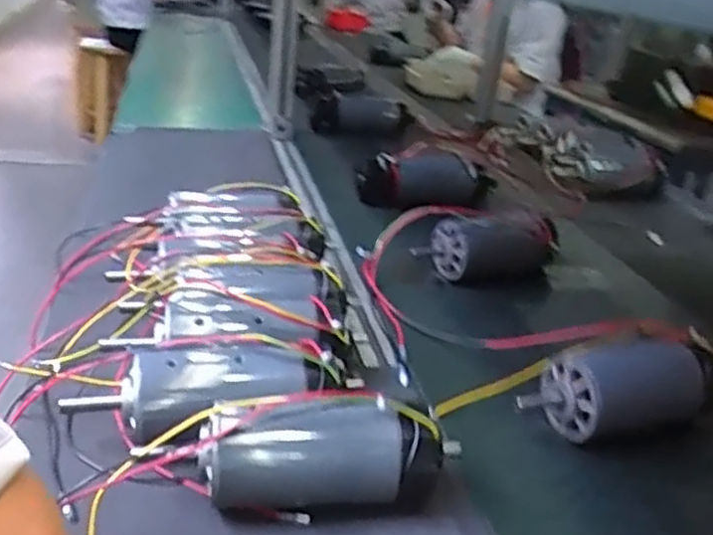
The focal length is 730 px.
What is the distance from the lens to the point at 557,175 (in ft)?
4.719

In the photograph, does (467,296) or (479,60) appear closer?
(467,296)

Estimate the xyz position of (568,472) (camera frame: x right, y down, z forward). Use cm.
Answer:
(18.2, 17.6, 61.8)

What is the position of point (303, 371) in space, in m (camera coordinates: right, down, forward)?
(-0.042, 0.084, 0.585)

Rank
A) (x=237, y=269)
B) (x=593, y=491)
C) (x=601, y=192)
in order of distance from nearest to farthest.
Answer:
(x=593, y=491)
(x=237, y=269)
(x=601, y=192)

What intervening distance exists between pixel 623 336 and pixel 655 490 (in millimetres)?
163

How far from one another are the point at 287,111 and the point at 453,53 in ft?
4.531

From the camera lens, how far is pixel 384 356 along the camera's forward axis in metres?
0.750

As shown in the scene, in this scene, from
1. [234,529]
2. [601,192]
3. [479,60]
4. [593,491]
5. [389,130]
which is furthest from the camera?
[479,60]

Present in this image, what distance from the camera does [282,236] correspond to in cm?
82.1

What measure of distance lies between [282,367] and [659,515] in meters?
0.325

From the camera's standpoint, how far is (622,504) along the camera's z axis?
58.7 centimetres

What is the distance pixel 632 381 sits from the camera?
68.3 cm

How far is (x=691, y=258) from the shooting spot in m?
1.163

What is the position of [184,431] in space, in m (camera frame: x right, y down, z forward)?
(-0.123, 0.117, 0.524)

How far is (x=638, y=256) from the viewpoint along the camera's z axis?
1.177 m

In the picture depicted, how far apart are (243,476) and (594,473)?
0.306 m

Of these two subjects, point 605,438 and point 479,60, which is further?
point 479,60

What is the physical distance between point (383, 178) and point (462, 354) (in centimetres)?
49.1

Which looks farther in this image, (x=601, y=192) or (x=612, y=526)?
(x=601, y=192)

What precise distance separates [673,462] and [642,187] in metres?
0.945

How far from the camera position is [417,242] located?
0.951 m

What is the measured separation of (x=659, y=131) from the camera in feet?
5.165
